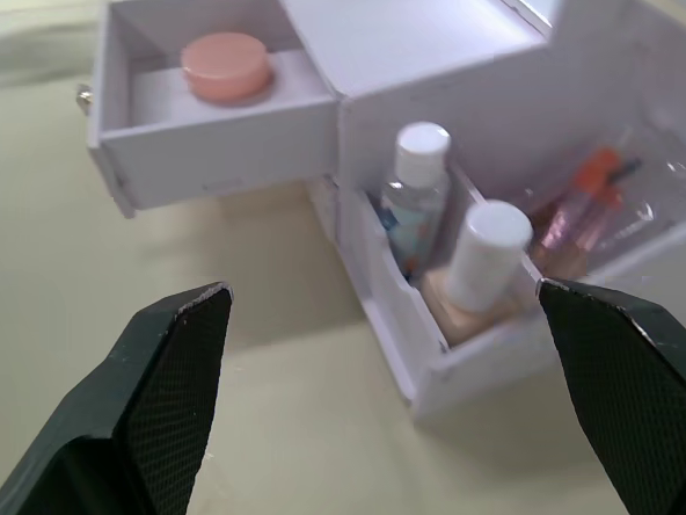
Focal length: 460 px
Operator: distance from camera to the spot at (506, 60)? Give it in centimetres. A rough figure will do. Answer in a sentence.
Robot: The spot at (506, 60) has a depth from the camera of 22 cm.
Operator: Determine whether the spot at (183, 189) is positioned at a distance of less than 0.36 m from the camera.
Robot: Yes.
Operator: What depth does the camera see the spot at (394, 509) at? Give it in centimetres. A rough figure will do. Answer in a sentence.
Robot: The range from the camera to the spot at (394, 509) is 21 cm.
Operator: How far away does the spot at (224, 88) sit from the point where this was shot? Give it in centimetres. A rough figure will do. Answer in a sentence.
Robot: The spot at (224, 88) has a depth from the camera of 27 cm.
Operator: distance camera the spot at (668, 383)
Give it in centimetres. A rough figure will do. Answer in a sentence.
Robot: Measured from the camera, the spot at (668, 383) is 6 cm away.
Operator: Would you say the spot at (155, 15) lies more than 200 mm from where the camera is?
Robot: Yes.
